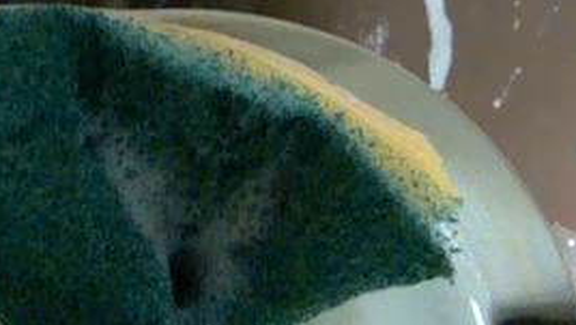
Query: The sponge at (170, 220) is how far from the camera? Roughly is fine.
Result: I'd say 0.09 metres.
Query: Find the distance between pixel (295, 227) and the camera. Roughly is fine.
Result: Its depth is about 0.09 metres.
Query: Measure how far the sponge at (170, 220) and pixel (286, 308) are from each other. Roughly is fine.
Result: approx 0.02 metres
